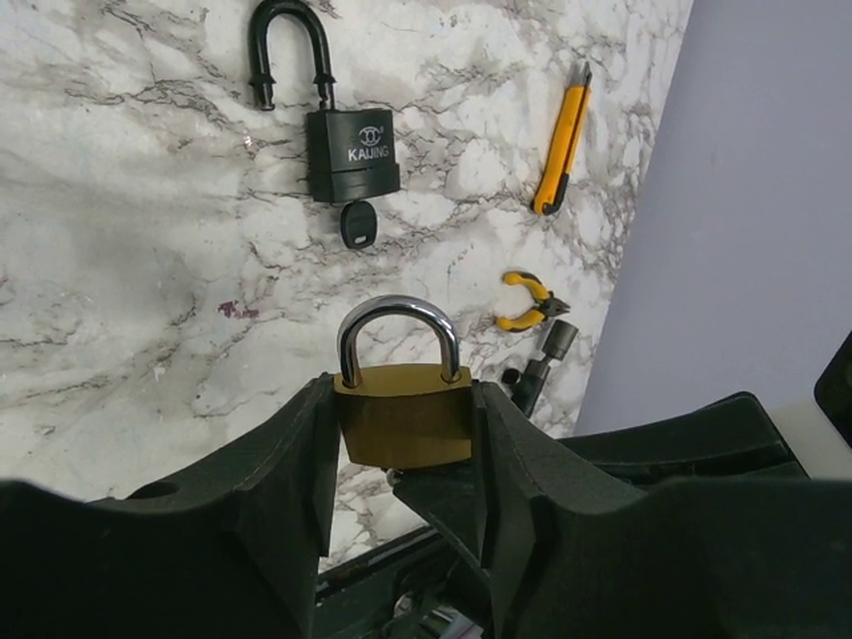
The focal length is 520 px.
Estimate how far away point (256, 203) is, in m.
0.277
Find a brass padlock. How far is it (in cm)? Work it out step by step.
Pixel: (404, 413)
Edges: (334, 382), (471, 382)
Apparent size = 471 - 334 = 137 px
Physical size: about 3.6 cm
Depth = focal length * physical size / apparent size = 520 * 3.6 / 137 = 13.7 cm
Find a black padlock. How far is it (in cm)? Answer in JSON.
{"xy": [353, 165], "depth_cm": 28.7}
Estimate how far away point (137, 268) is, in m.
0.240
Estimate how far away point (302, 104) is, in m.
0.282
